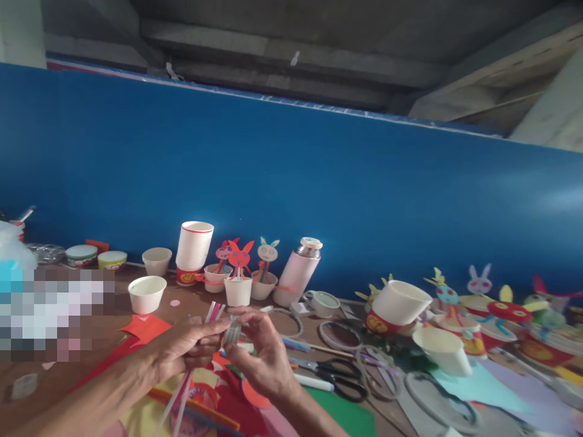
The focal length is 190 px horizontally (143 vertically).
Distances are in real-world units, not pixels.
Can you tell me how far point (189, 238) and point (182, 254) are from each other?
66 millimetres

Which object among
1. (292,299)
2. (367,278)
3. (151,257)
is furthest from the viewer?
(367,278)

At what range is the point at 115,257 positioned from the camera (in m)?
0.411

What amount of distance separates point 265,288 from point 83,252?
1.631ft

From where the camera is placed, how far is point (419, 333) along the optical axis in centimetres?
47.7

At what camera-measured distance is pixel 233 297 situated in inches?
16.25

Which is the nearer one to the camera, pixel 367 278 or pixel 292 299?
pixel 292 299

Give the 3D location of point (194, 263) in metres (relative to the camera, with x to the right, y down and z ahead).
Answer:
(-0.235, 0.147, 0.422)

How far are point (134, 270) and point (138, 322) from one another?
0.641 ft

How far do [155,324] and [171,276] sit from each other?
6.65 inches

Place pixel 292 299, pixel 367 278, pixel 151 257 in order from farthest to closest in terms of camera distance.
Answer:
1. pixel 367 278
2. pixel 292 299
3. pixel 151 257

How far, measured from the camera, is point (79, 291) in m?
0.291

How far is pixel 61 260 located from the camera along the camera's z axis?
374mm

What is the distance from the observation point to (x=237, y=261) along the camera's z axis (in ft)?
1.467

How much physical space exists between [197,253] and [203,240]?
42mm

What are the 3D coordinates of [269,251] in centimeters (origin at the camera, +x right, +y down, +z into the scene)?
(-5.8, 11.1, 48.5)

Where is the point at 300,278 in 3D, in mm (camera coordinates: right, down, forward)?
(16, 187, 463)

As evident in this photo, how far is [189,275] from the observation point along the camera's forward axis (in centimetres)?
43.1

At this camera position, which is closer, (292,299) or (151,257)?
(151,257)

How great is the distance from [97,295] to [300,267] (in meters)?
0.460

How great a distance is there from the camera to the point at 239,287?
422 mm

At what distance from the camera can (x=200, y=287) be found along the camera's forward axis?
457 mm
